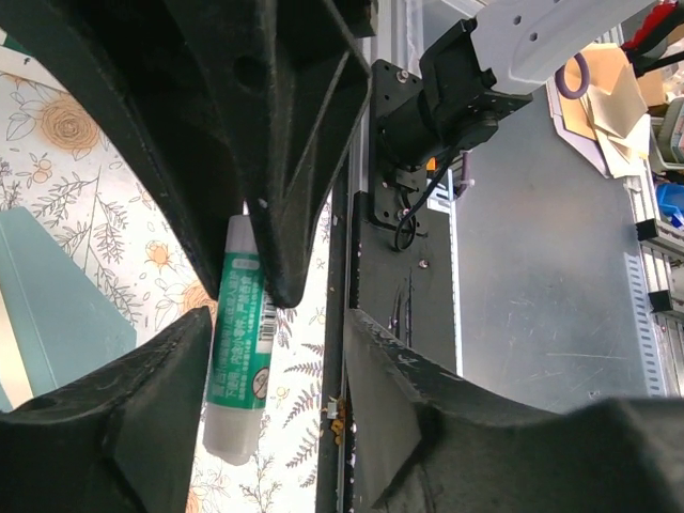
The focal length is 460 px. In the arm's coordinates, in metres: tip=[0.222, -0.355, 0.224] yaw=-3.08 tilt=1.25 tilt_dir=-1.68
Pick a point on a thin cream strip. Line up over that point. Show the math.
Thin cream strip: pixel (10, 363)
Going straight down, the gripper lands at: (274, 319)
Gap right in the picture ≈ -0.089 m
Gap up in the picture ≈ 0.002 m
Picture right, in the arm's axes = (cos(yaw), sin(yaw)) = (cos(-3.08), sin(-3.08)) = (-0.998, -0.062)
Picture up, in the arm's axes = (-sin(yaw), cos(yaw)) = (0.062, -0.998)
Move = gap right * picture right + gap up * picture up = -0.089 * (-0.998, -0.062) + 0.002 * (0.062, -0.998) = (0.089, 0.004) m
New position = tip + move = (0.222, -0.355) + (0.089, 0.004) = (0.311, -0.351) m
Length of the move = sqrt(0.089^2 + 0.004^2) = 0.089 m
Lined up already (within 0.02 m)? 0.089 >= 0.02, so no
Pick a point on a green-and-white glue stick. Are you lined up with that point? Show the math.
Green-and-white glue stick: pixel (246, 310)
Going straight down, the gripper lands at: (274, 319)
Gap right in the picture ≈ -0.011 m
Gap up in the picture ≈ 0.001 m
Picture right, in the arm's axes = (cos(yaw), sin(yaw)) = (cos(-3.08), sin(-3.08)) = (-0.998, -0.062)
Picture up, in the arm's axes = (-sin(yaw), cos(yaw)) = (0.062, -0.998)
Move = gap right * picture right + gap up * picture up = -0.011 * (-0.998, -0.062) + 0.001 * (0.062, -0.998) = (0.011, 0.000) m
New position = tip + move = (0.222, -0.355) + (0.011, 0.000) = (0.233, -0.355) m
Length of the move = sqrt(0.011^2 + 0.000^2) = 0.011 m
Lined up (within 0.02 m)? 0.011 < 0.02, so yes
